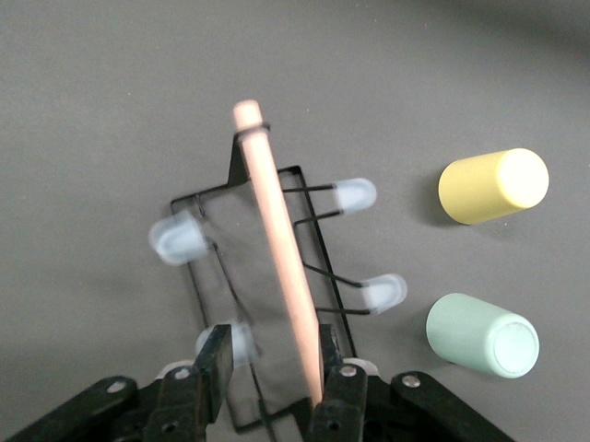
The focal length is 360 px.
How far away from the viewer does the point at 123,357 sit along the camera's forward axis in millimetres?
326

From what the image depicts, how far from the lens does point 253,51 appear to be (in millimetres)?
375

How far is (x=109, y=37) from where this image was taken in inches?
13.59

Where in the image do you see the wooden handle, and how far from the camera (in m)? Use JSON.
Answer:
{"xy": [281, 258], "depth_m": 0.180}

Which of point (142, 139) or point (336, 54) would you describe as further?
point (336, 54)

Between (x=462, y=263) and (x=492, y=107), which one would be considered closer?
(x=462, y=263)

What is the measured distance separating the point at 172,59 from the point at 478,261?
15.71 inches

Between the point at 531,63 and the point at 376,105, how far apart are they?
0.226 metres

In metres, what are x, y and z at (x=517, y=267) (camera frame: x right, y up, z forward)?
(0.261, -0.051, 0.422)

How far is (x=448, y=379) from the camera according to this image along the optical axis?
15.44 inches

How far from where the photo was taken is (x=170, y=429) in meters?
0.085

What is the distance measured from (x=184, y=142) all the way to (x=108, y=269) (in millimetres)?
141

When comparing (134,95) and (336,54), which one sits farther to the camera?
(336,54)

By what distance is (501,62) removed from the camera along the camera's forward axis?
17.35 inches

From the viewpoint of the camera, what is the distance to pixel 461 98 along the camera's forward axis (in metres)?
0.424

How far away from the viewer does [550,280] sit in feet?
1.411

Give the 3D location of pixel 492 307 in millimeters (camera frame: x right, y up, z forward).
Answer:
(192, -81, 350)

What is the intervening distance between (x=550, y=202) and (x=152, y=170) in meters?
0.464
